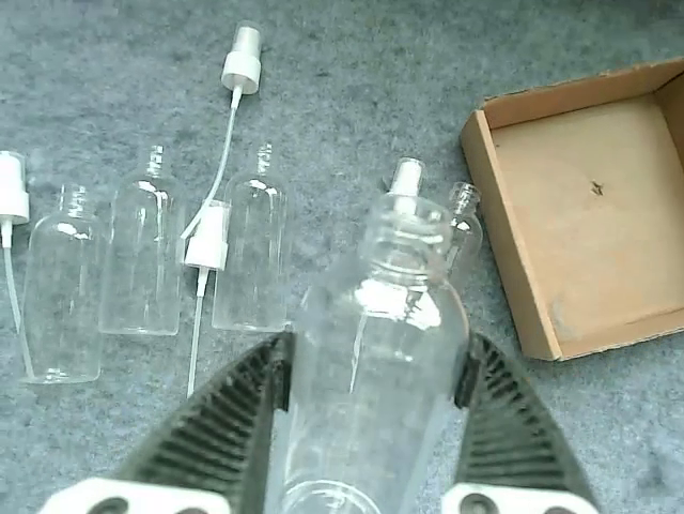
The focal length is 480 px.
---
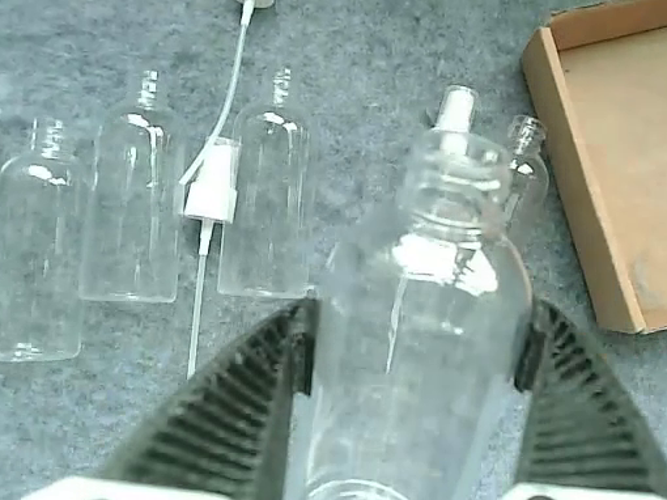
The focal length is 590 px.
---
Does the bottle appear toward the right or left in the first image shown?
Left
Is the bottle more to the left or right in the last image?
Left
